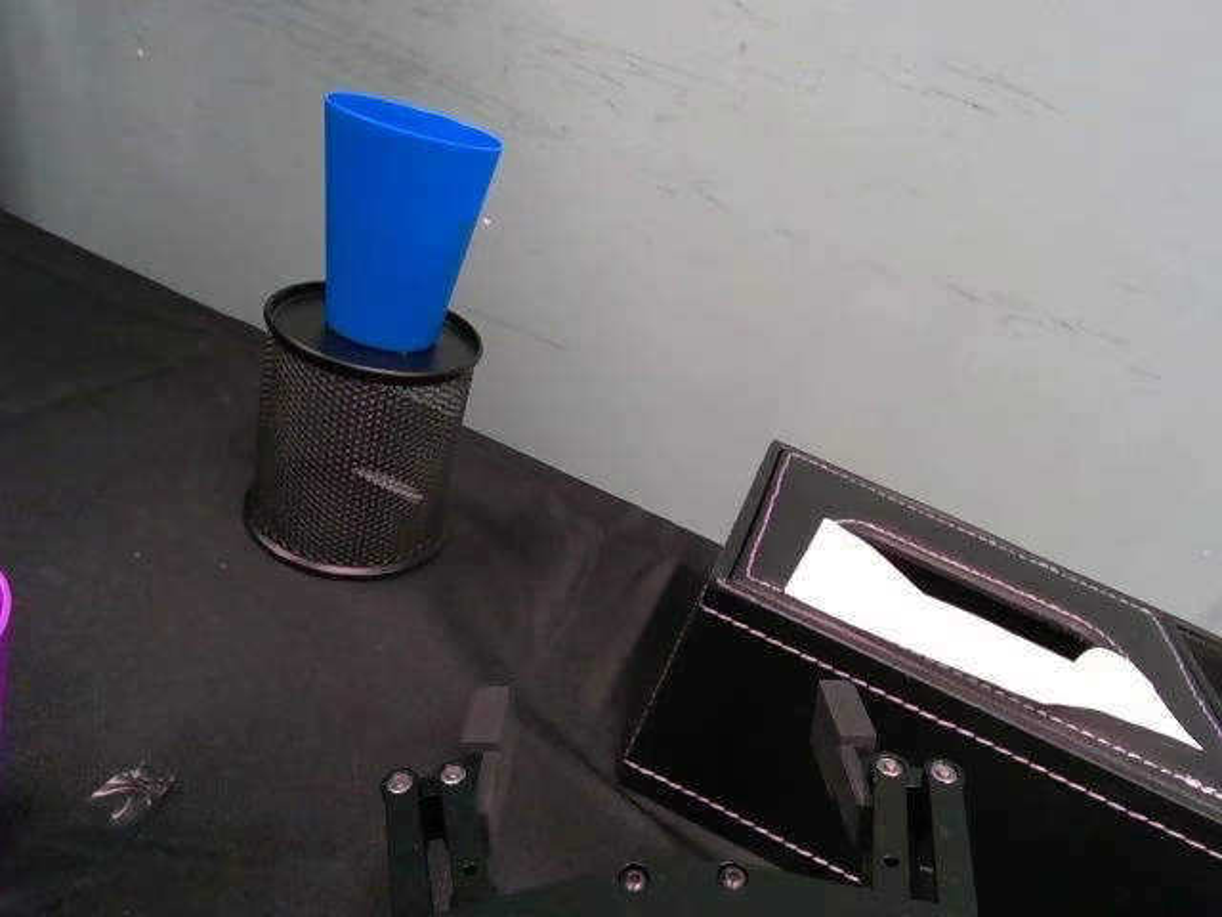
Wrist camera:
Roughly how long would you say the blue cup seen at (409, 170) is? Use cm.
9.4 cm
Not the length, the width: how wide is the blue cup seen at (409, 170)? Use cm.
5.0 cm
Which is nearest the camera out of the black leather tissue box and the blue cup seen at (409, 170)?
the black leather tissue box
